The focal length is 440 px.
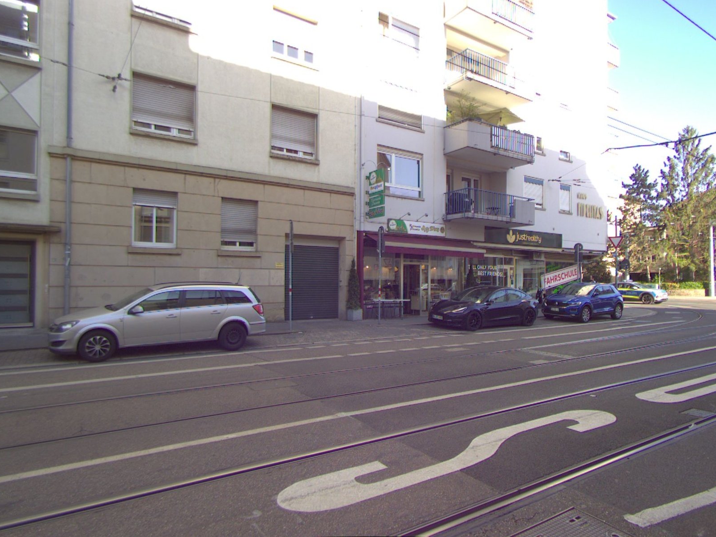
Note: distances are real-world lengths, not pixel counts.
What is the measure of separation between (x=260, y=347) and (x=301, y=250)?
6.35 metres

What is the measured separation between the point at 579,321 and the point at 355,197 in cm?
954

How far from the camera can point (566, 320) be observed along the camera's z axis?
1657 centimetres

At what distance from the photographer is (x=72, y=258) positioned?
12065 mm

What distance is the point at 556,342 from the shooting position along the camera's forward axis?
10.3m

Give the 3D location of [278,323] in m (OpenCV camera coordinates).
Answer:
(-2.48, 1.66, 13.94)

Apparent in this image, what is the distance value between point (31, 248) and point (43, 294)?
122 centimetres

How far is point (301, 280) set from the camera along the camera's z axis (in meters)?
15.9

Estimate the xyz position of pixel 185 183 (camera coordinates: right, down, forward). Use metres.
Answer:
(-5.21, -2.49, 13.60)

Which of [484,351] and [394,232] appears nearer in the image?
[484,351]

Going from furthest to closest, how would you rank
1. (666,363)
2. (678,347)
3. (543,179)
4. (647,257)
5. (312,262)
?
(647,257) → (543,179) → (312,262) → (678,347) → (666,363)

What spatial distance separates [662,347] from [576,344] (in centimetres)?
177

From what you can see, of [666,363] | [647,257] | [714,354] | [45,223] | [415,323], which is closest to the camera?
[666,363]

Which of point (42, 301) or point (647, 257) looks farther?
point (647, 257)

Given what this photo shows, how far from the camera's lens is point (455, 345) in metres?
10.0

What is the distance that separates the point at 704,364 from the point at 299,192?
12.1 m

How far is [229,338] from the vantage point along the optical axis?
34.2 ft

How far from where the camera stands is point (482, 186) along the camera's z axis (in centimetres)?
2200

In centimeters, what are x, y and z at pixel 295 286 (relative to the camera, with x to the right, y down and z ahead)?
(-222, 61, 1580)

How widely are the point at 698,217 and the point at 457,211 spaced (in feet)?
156

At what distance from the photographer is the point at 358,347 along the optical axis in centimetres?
988

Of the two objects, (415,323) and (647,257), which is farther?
(647,257)

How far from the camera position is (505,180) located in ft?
69.9
